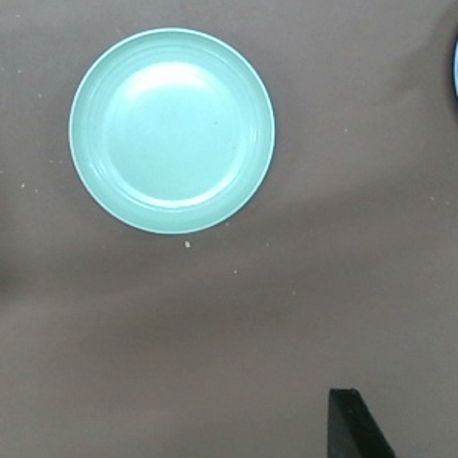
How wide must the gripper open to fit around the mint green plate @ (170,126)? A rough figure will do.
Roughly 8 in.
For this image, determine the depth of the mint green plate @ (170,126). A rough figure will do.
Roughly 23 in.
